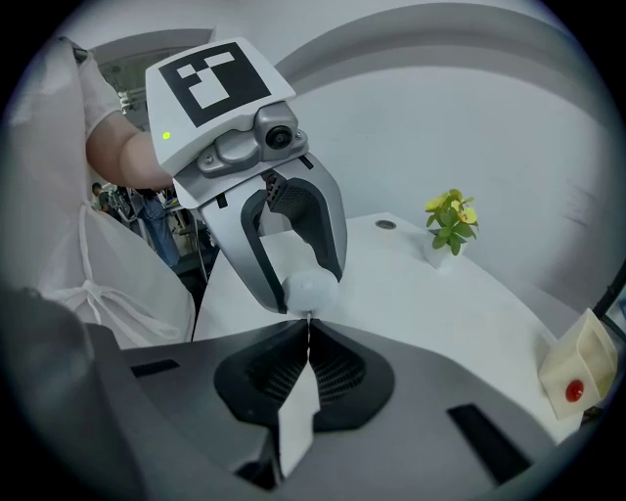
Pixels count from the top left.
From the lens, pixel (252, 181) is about 10.9 centimeters away.
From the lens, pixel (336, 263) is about 13.5 centimeters away.
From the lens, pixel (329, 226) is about 13.3 centimeters away.
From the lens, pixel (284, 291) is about 13.0 centimeters away.
